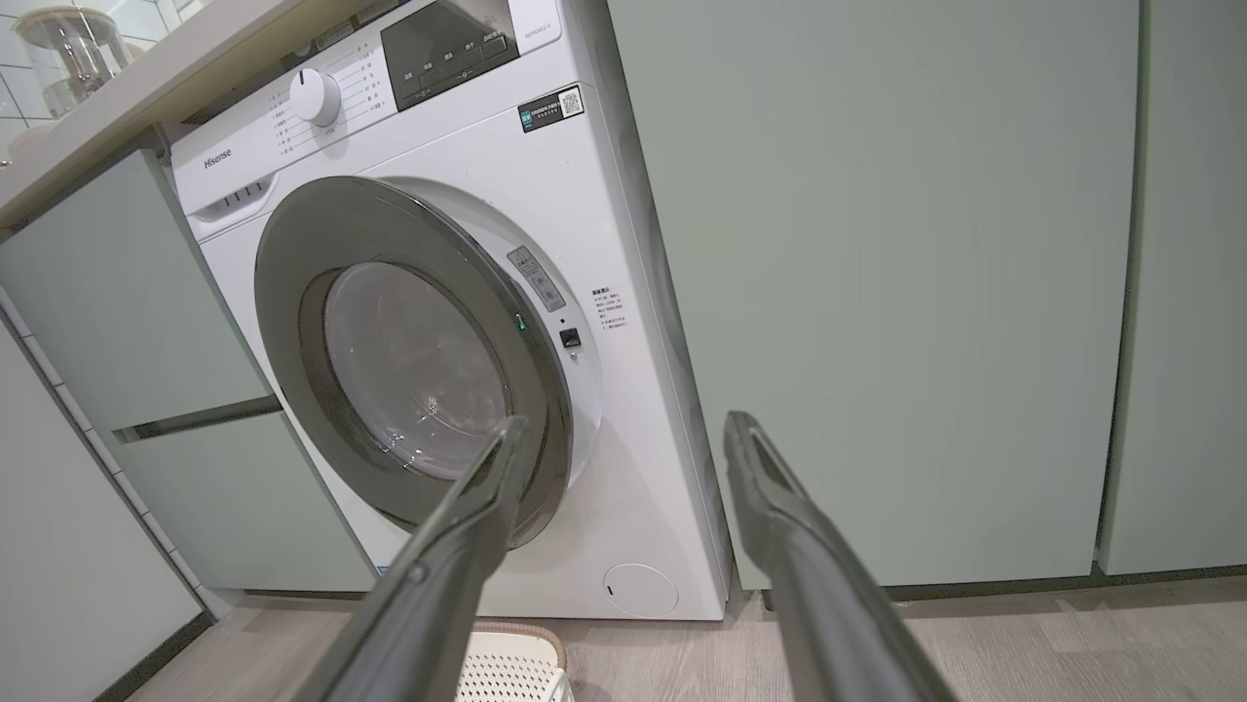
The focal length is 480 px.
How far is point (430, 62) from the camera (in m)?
0.483
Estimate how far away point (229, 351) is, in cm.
69.6
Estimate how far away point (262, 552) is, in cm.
90.2
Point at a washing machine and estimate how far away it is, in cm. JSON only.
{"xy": [644, 410], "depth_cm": 56.9}
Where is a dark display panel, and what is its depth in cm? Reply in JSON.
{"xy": [443, 45], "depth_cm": 47.5}
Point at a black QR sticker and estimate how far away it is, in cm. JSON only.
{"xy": [549, 105], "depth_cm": 46.7}
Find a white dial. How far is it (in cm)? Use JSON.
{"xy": [314, 97], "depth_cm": 50.3}
